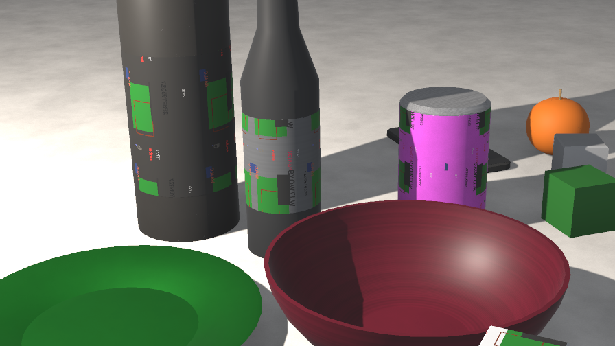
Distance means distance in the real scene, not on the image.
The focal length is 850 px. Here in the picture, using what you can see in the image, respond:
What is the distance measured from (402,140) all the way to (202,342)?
0.823ft

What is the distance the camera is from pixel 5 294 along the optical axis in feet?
1.954

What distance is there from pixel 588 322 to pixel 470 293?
3.14 inches

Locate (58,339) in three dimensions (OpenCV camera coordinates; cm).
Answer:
(-16.3, 10.9, 55.8)

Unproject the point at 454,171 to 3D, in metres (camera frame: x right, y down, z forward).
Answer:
(0.117, -0.001, 0.679)

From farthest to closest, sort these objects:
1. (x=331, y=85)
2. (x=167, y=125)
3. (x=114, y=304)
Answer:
(x=331, y=85), (x=167, y=125), (x=114, y=304)

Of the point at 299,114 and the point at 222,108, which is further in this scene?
the point at 222,108

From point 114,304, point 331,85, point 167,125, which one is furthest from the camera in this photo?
point 331,85

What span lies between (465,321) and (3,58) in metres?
1.034

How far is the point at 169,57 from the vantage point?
649 millimetres

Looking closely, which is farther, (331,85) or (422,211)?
(331,85)

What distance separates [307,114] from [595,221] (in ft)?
0.848

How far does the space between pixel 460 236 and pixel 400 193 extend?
4.53 inches

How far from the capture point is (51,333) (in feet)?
1.852

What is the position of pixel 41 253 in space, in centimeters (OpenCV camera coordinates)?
(-21.5, 6.5, 68.9)

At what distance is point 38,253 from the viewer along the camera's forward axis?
0.689 m

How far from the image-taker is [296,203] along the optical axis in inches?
25.71

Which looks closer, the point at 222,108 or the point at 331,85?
the point at 222,108

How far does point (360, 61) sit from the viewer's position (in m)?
1.296

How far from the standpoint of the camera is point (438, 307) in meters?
0.585

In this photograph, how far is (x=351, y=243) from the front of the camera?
61.1cm

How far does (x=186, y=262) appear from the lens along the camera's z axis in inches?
25.08

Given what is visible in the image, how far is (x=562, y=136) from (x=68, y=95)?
65.7 cm
